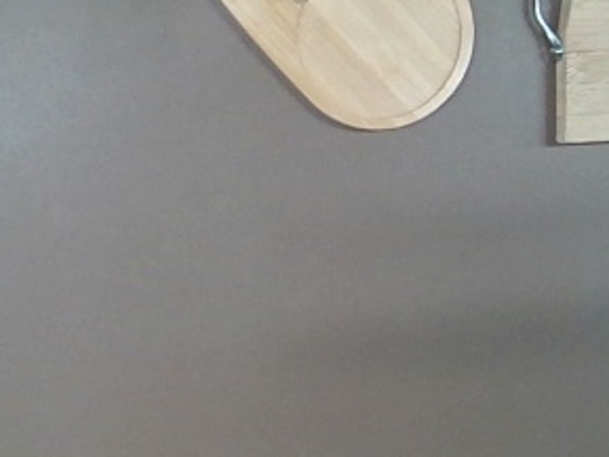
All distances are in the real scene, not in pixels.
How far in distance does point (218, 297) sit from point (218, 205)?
71 millimetres

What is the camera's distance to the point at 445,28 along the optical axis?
0.615 metres

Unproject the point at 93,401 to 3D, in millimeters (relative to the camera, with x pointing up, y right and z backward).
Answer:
(-134, -164, -615)

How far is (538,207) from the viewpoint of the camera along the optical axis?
64.6cm

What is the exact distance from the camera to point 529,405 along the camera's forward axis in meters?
0.660

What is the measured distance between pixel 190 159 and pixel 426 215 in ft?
0.602

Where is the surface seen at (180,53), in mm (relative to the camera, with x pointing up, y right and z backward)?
(129, -93, -602)

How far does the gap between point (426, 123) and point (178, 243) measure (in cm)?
20.6

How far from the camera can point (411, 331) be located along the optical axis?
2.108ft

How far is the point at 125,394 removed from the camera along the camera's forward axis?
618mm

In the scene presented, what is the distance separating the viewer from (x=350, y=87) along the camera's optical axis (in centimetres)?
61.0

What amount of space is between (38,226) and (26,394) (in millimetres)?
132

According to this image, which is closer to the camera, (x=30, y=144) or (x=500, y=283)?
(x=30, y=144)

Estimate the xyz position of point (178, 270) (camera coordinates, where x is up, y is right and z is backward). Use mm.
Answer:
(-32, -97, -615)

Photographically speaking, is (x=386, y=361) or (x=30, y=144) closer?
(x=30, y=144)

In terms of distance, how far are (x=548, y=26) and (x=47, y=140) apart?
1.241ft

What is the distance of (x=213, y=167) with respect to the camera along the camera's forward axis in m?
0.612

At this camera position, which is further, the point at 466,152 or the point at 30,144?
the point at 466,152

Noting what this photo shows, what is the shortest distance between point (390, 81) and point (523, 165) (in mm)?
121

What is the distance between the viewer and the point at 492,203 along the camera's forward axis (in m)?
0.642

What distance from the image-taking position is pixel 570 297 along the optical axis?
65.6 cm
